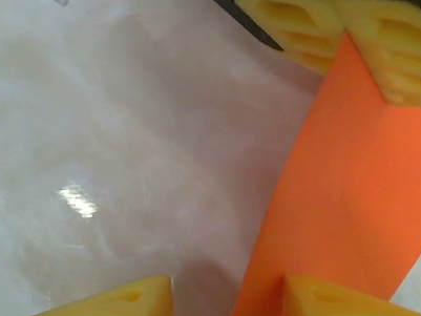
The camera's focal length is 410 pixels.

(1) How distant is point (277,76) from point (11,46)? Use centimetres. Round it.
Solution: 8
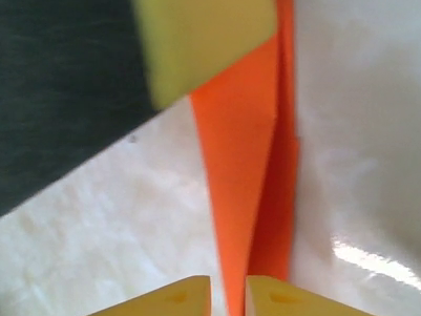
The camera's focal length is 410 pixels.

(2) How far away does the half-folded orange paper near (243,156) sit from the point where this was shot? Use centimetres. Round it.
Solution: 14
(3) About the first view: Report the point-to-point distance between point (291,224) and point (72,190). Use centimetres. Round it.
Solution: 6
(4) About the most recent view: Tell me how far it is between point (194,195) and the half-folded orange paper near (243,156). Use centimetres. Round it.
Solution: 3
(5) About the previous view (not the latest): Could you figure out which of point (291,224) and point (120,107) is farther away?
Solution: point (120,107)
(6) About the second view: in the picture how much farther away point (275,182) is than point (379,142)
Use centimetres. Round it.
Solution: 2
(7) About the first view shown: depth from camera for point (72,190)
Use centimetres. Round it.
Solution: 11
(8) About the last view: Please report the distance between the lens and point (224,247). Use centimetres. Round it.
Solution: 15
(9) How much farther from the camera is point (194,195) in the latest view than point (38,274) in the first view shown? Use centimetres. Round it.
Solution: 5
